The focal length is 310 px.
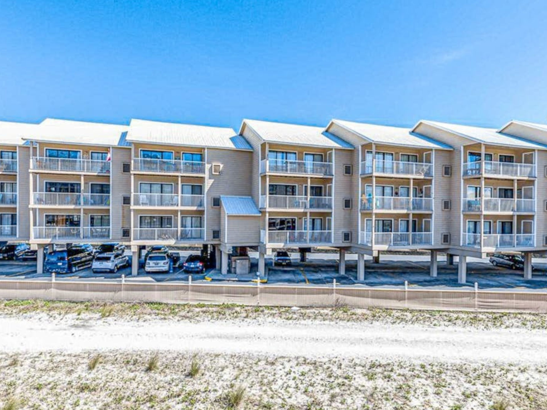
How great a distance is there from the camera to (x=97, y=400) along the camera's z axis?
350 inches

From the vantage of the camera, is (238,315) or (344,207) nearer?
(238,315)

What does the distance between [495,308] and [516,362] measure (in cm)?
443

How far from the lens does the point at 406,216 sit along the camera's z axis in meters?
22.5

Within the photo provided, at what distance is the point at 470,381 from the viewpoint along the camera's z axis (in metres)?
9.63

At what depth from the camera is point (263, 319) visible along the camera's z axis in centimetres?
1401

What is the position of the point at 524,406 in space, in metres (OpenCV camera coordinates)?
(7.11, 5.70, 8.62)

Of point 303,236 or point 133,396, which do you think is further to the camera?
point 303,236

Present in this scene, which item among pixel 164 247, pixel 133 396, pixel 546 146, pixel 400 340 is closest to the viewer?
pixel 133 396

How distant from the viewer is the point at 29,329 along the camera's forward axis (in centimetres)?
1296

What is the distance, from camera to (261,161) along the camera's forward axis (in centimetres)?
2208

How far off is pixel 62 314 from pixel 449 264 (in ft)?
92.4

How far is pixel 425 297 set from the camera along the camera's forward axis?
49.1 feet

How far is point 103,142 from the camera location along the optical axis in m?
22.2

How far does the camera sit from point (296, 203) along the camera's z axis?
21933 millimetres

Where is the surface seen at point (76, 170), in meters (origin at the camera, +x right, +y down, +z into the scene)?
(-14.11, -2.47, 22.24)

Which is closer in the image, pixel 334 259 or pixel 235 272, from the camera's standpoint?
pixel 235 272

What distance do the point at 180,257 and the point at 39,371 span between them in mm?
19487

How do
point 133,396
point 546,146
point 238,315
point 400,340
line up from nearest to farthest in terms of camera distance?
point 133,396 < point 400,340 < point 238,315 < point 546,146

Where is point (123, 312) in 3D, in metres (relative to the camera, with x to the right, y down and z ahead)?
(-7.02, 5.01, 14.49)

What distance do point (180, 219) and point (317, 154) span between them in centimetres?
1132

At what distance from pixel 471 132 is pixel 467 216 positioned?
676cm

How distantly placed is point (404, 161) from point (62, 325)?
21979 mm
